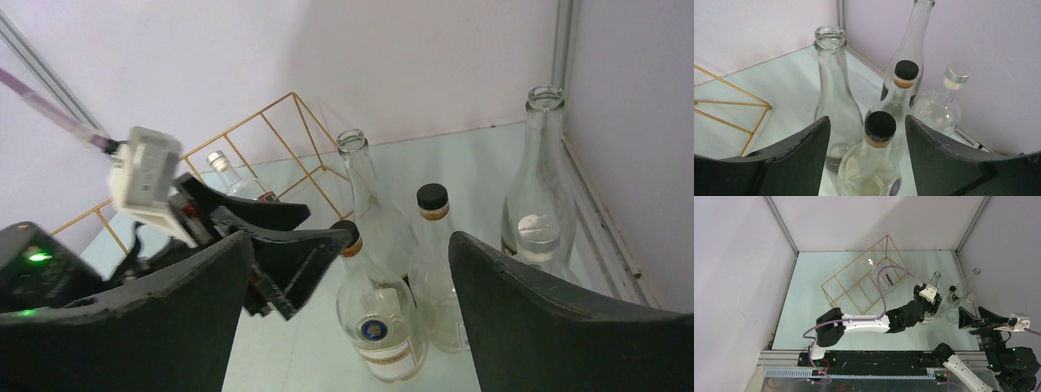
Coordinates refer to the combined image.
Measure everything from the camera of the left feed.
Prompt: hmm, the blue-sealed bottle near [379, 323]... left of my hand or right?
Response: I'm going with right.

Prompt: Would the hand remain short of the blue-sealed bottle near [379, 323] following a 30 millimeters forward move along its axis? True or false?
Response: true

